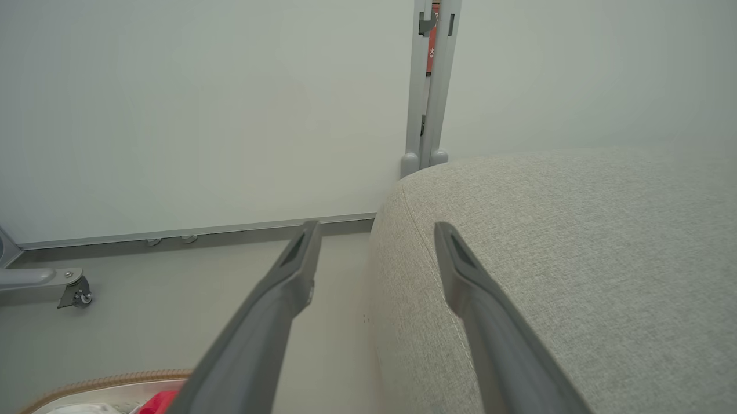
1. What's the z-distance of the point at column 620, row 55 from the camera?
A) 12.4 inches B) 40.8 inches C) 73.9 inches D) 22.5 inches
D
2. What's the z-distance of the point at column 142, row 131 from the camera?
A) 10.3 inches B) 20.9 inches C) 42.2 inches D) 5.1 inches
B
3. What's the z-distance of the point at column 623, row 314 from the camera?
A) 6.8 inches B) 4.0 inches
A
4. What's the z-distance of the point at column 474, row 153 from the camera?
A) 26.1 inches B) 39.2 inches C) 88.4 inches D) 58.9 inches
A
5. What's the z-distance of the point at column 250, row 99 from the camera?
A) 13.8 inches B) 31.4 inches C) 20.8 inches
C
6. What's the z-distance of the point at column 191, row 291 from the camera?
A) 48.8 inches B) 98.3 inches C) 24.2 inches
C
